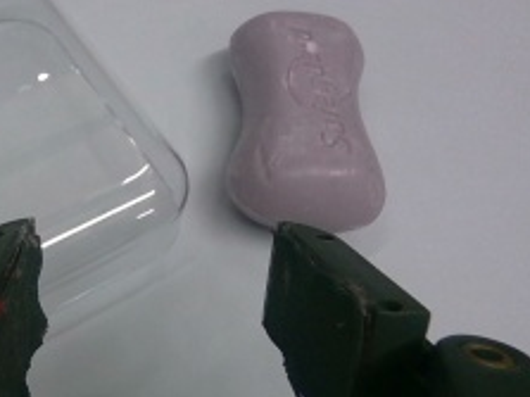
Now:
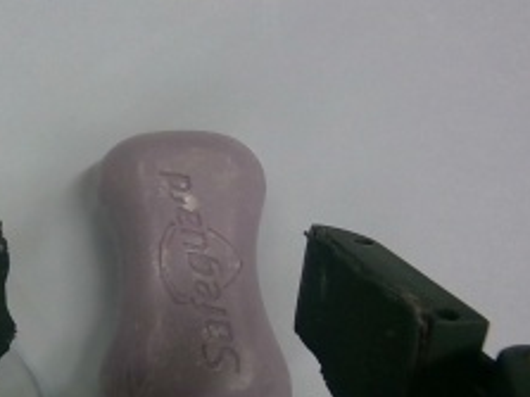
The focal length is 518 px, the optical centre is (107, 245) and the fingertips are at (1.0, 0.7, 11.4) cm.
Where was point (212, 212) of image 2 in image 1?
[328, 56]
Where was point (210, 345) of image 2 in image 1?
[327, 134]
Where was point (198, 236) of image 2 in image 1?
[317, 68]
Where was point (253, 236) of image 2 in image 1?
[356, 82]
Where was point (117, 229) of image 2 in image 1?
[249, 68]
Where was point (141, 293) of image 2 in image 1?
[271, 100]
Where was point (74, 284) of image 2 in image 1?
[200, 126]
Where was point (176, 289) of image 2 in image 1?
[301, 97]
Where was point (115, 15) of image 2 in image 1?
out of view
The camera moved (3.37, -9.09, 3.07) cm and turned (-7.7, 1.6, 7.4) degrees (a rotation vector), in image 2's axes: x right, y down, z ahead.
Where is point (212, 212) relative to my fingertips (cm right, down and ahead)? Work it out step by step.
Same point in image 1: (328, 56)
Lens distortion: small
Corrected for the turn = (328, 56) rotated by (7.7, -1.6, -7.4) degrees = (293, -53)
Parallax in y = -53 - 212 = -265 px
Pixels from centre = -53 - 245 = -298 px
Depth = (focal length * move down - pixels from centre * move ahead) / parallax = (518 * (-9.09) - (-298) * 3.07) / (-265) = (-4708.62 - (-914.86)) / (-265) = -3793.76 / (-265) = 14.3 cm
Right of the camera = (x - centre x) * depth / focal length = (212 - 107) * 14.3 / 518 = 2.9 cm
Down from the camera = (y - centre y) * depth / focal length = (212 - 245) * 14.3 / 518 = -0.9 cm
Offset = (right, down, depth) - fingertips = (2.9, -0.9, 14.3) - (1.0, 0.7, 11.4) = (1.9, -1.6, 2.9) cm
Would the fingertips close on that exact spot? no
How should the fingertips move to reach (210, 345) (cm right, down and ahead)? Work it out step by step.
Same point in image 1: (327, 134)
Lens distortion: small
Corrected for the turn = (327, 134) rotated by (7.7, -1.6, -7.4) degrees = (298, 33)
Parallax in y = 33 - 345 = -312 px
Pixels from centre = 33 - 245 = -212 px
Depth = (focal length * move down - pixels from centre * move ahead) / parallax = (518 * (-9.09) - (-212) * 3.07) / (-312) = (-4708.62 - (-650.84)) / (-312) = -4057.78 / (-312) = 13.0 cm
Right of the camera = (x - centre x) * depth / focal length = (210 - 107) * 13.0 / 518 = 2.6 cm
Down from the camera = (y - centre y) * depth / focal length = (345 - 245) * 13.0 / 518 = 2.5 cm
Offset = (right, down, depth) - fingertips = (2.6, 2.5, 13.0) - (1.0, 0.7, 11.4) = (1.6, 1.8, 1.6) cm
Would the fingertips close on that exact spot? no
